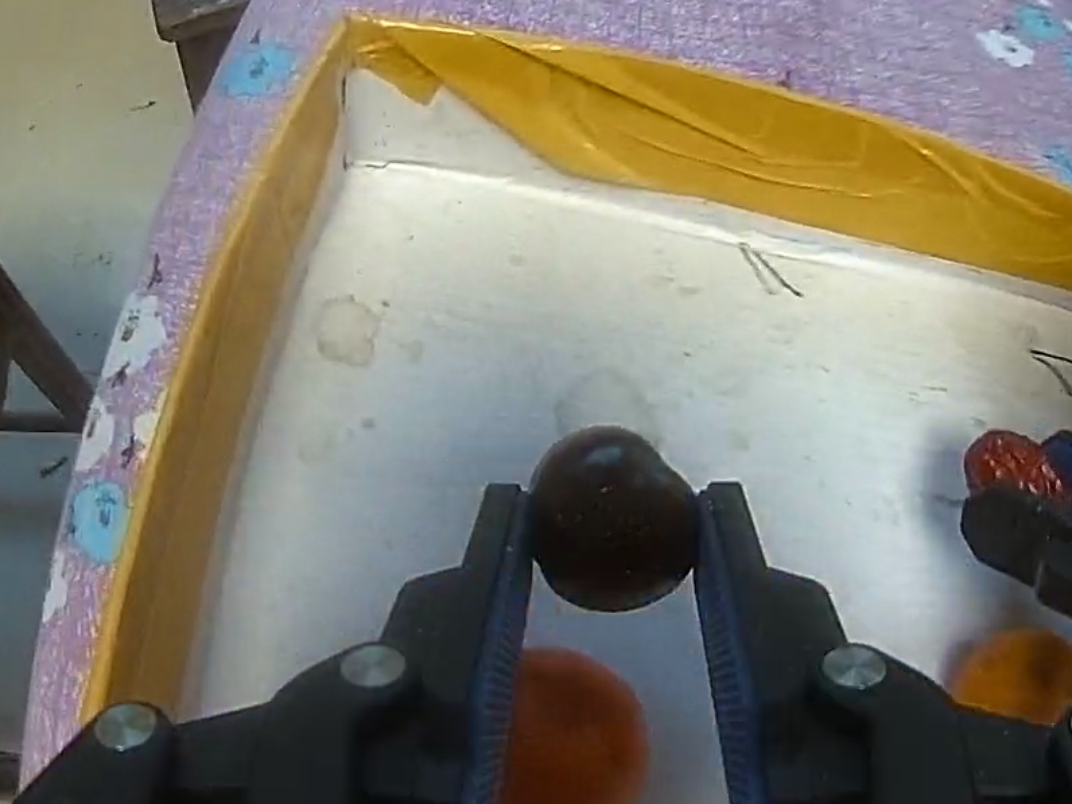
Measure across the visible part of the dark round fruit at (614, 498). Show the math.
True size ≈ 2.9 cm
Opposite edges: (607, 613), (619, 425)
Size in the image = √((619 − 607)² + (613 − 425)²) = 188 px
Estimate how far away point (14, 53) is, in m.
1.106
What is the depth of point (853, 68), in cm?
25.8
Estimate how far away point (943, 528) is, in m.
0.174
